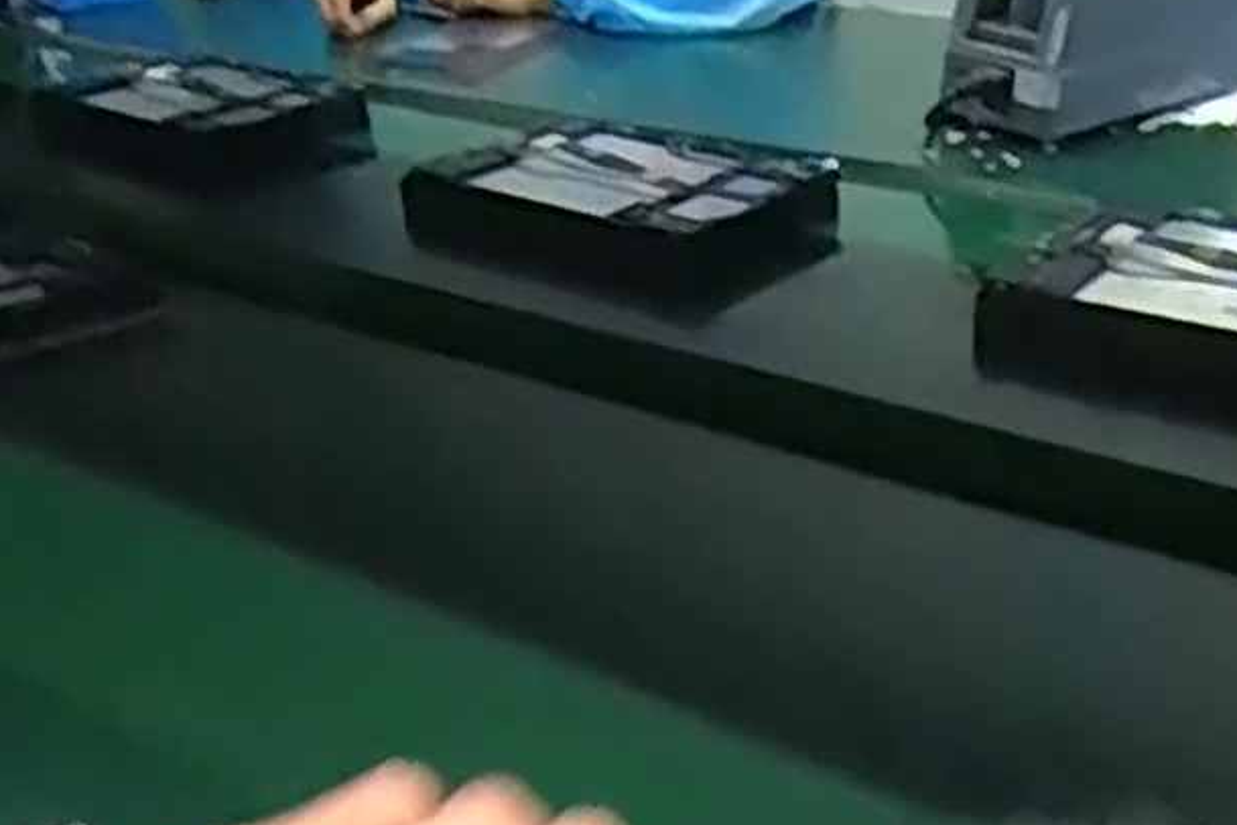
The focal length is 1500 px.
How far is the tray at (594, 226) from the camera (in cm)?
98.8
